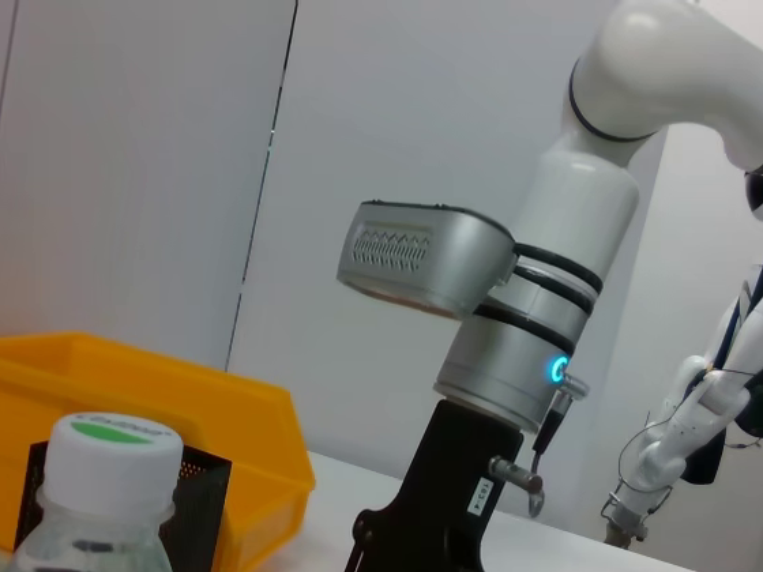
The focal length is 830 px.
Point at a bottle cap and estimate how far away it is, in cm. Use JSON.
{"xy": [113, 463], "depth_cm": 19.2}
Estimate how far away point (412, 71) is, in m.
0.88
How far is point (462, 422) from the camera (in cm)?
41.6
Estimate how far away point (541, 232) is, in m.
0.44
